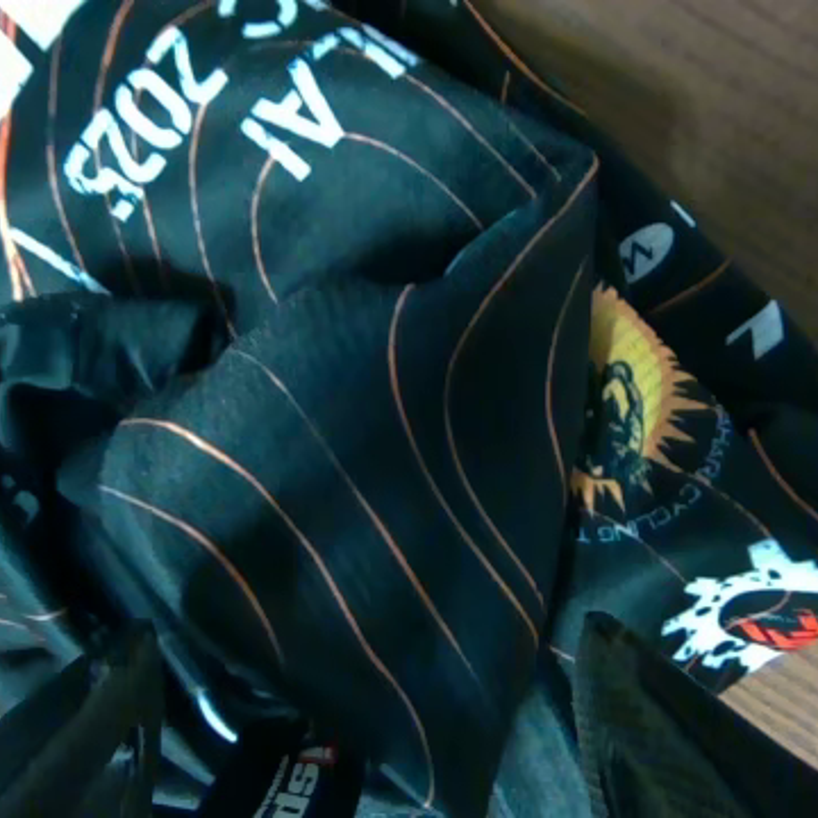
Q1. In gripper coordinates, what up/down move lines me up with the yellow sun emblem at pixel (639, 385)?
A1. 2.5 centimetres up

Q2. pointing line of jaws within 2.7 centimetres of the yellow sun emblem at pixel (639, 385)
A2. no

